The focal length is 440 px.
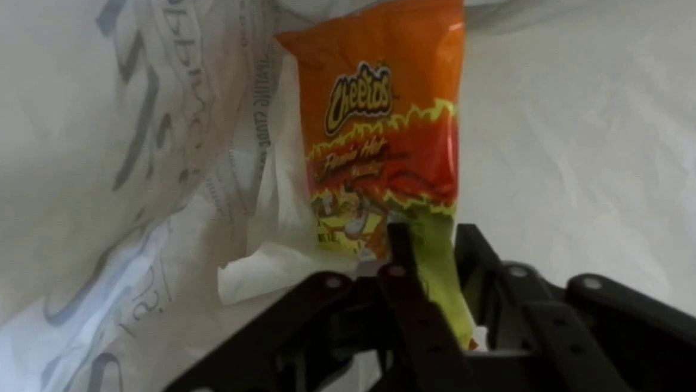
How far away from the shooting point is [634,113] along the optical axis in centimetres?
16.4

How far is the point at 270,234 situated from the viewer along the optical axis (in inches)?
9.60

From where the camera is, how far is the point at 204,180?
7.96 inches

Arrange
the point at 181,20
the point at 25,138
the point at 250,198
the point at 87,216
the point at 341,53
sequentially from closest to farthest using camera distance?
1. the point at 25,138
2. the point at 87,216
3. the point at 181,20
4. the point at 341,53
5. the point at 250,198

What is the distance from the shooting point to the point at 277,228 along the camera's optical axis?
0.243 m

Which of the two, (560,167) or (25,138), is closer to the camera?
(25,138)

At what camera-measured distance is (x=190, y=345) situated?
0.181 meters

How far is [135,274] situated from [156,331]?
0.122 feet

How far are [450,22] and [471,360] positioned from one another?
0.324 ft

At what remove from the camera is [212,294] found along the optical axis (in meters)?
0.208

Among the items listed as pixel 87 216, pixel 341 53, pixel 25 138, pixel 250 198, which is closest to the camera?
pixel 25 138

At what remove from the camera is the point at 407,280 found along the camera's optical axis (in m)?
0.120

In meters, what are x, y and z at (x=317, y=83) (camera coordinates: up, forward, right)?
(0.049, 0.193, -0.013)

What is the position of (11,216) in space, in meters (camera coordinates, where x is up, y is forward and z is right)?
(-0.004, 0.081, -0.062)

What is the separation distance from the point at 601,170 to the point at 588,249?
0.032m

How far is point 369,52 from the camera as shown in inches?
6.44

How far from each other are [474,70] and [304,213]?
11.9 centimetres

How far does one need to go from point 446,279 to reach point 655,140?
0.089 m

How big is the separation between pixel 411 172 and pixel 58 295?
11.6 cm

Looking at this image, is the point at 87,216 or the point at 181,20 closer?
the point at 87,216

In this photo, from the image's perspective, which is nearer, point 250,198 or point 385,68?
point 385,68

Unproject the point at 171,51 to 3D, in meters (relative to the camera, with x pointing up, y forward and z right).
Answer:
(0.044, 0.135, -0.054)

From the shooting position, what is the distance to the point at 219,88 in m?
0.180
